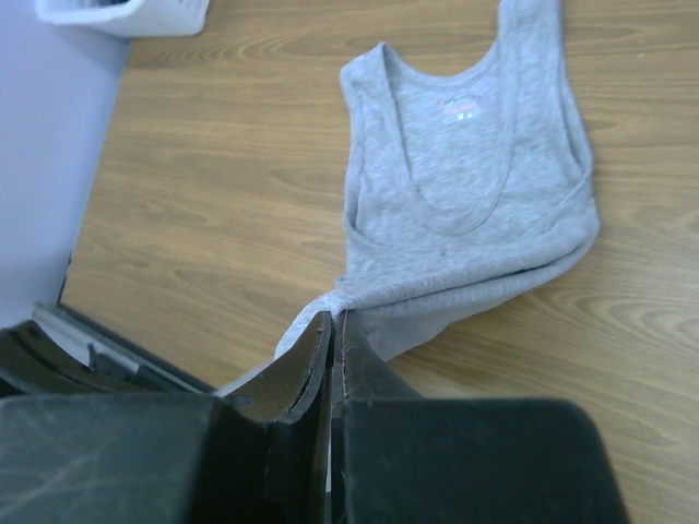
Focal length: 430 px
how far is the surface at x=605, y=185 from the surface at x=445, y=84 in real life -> The estimated distance from the surface at x=605, y=185 to the surface at x=445, y=84 is 16.2 cm.
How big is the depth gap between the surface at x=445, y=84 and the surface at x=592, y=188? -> The surface at x=445, y=84 is more remote from the camera than the surface at x=592, y=188 by 6.8 cm.
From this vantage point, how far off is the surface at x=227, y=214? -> Looking through the camera, the surface at x=227, y=214 is about 49.9 cm away.
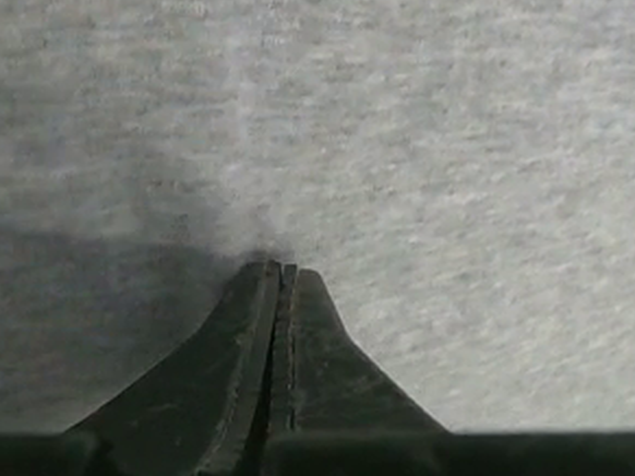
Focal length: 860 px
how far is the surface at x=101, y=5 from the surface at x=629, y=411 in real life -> The estimated distance from the surface at x=101, y=5 to the surface at x=629, y=411 is 20.6 cm.
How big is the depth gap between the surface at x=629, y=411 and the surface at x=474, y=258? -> The surface at x=629, y=411 is more remote from the camera than the surface at x=474, y=258 by 7.4 cm.
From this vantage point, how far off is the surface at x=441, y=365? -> Looking through the camera, the surface at x=441, y=365 is about 19.3 cm away.
